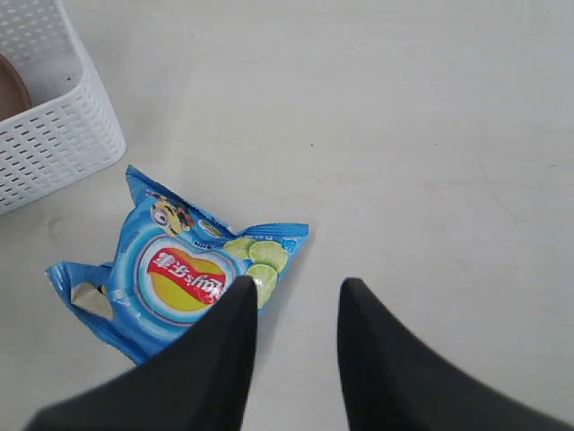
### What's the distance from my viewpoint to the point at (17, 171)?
0.31 m

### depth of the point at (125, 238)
0.24 m

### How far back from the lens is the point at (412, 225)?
0.32 m

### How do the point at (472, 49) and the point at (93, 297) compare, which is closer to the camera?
the point at (93, 297)

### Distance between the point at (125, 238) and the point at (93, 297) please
0.04 m

